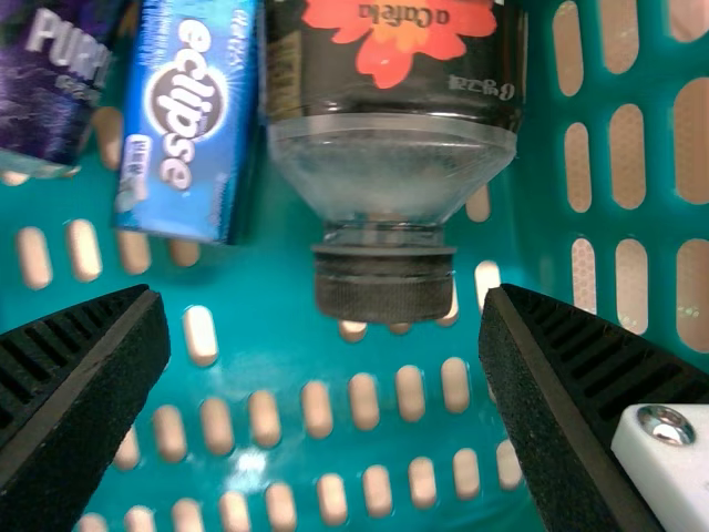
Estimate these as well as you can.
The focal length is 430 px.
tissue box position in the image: not in this picture
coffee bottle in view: true
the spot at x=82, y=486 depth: 0.078 m
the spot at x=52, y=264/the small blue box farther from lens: the spot at x=52, y=264
